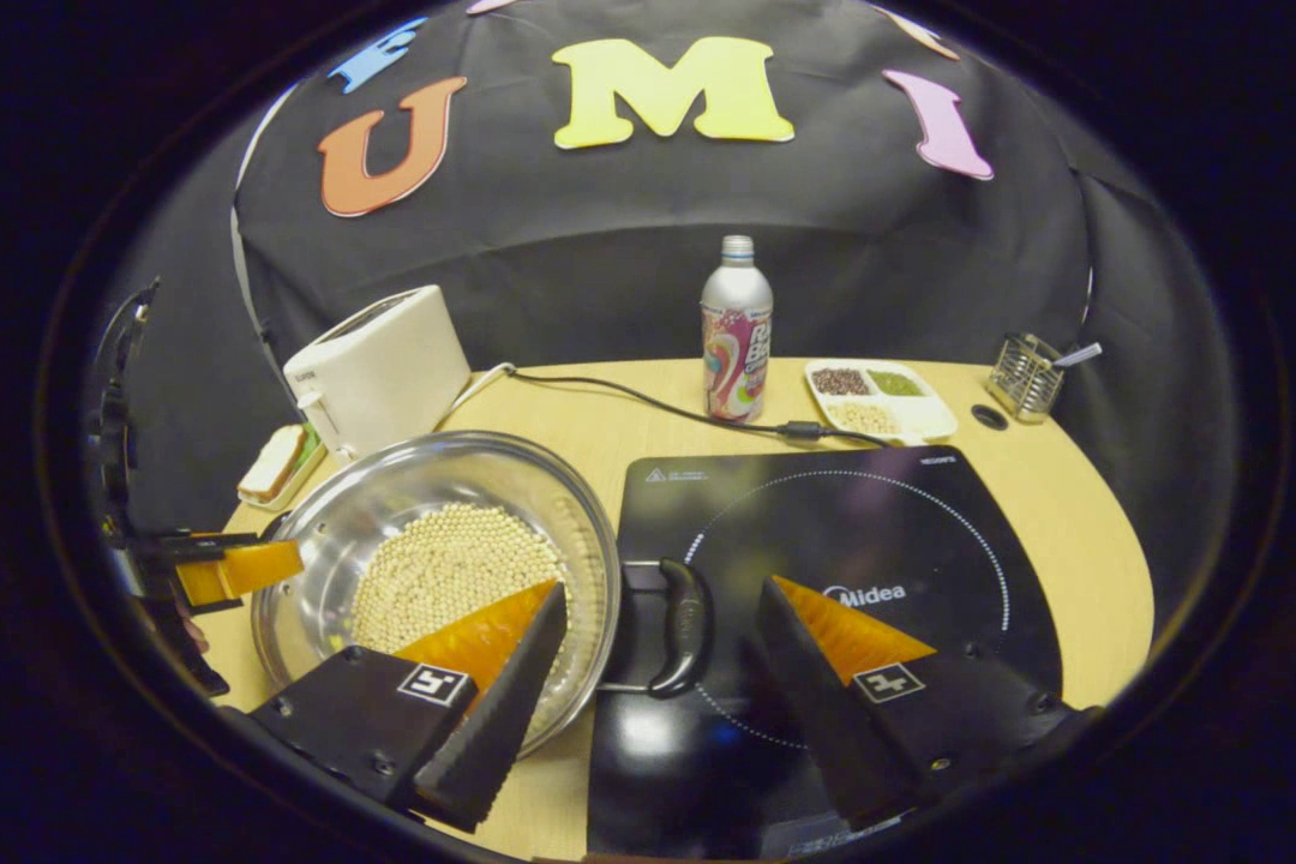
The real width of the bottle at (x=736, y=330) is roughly 6.2 cm.
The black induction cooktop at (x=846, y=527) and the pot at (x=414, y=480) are 31.4 cm apart.
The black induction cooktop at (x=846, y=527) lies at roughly 21.5 cm from the camera.
